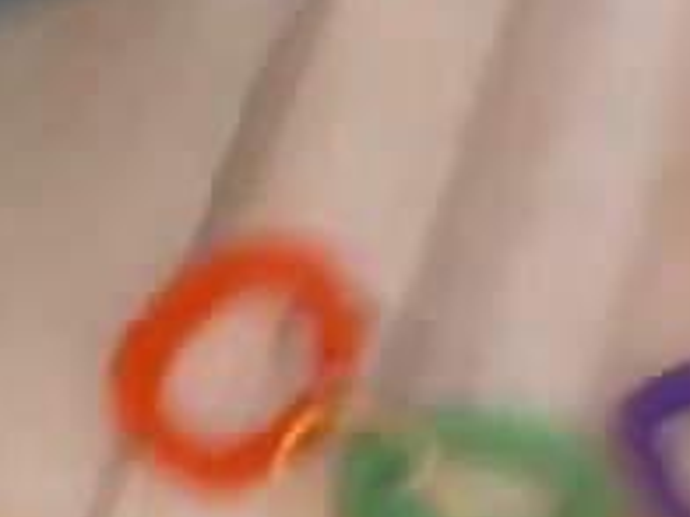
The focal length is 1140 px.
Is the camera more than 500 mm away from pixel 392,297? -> no
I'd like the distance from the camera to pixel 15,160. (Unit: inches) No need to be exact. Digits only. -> 10
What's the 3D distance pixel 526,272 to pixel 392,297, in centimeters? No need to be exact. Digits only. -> 3
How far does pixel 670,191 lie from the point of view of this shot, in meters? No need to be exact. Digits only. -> 0.29
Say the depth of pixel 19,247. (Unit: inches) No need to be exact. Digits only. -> 10
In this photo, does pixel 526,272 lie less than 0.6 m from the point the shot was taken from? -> yes
